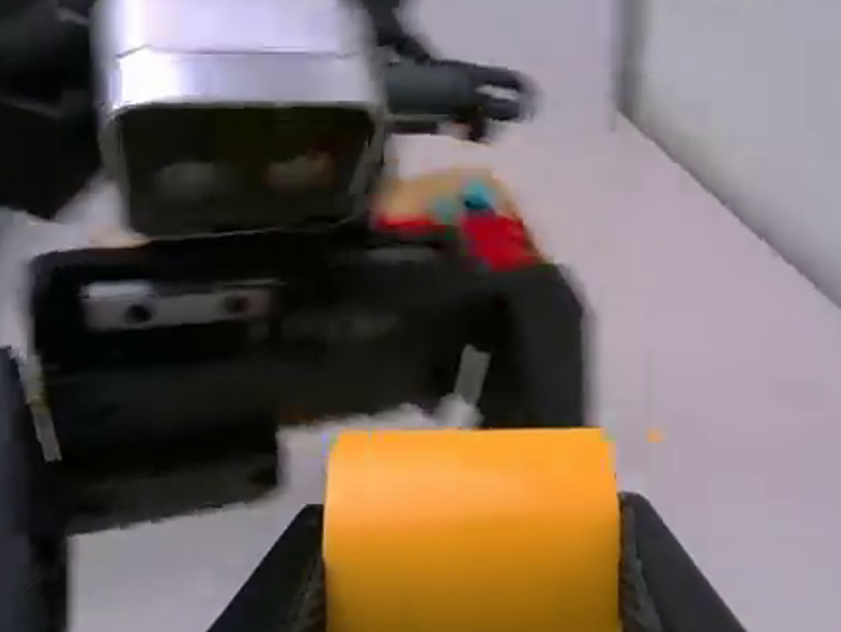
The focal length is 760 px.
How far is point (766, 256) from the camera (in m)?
0.630
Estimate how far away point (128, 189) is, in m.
0.132
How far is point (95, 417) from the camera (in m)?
0.168
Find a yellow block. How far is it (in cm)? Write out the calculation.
Pixel: (473, 547)
Opposite edges: (324, 574), (619, 574)
Size in pixels = 619 − 324 = 295 px
Actual size ≈ 2.9 cm
Distance from the camera = focal length × actual size ÷ size in pixels = 760 × 2.9 ÷ 295 = 7.5 cm
